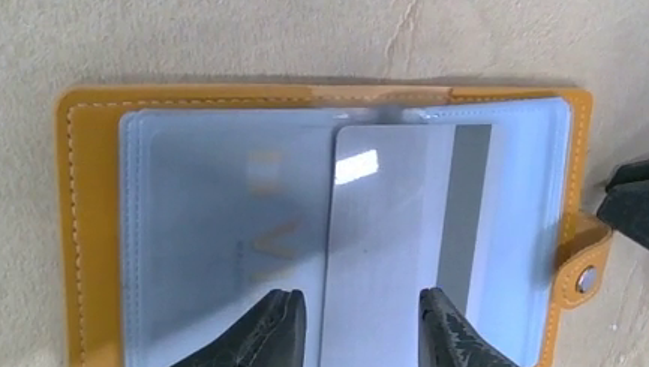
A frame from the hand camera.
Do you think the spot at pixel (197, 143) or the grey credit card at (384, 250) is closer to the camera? the spot at pixel (197, 143)
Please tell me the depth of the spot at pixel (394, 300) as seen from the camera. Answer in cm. ~18.7 cm
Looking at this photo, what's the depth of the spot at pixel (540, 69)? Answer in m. ~0.197 m
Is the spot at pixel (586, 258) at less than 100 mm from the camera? no
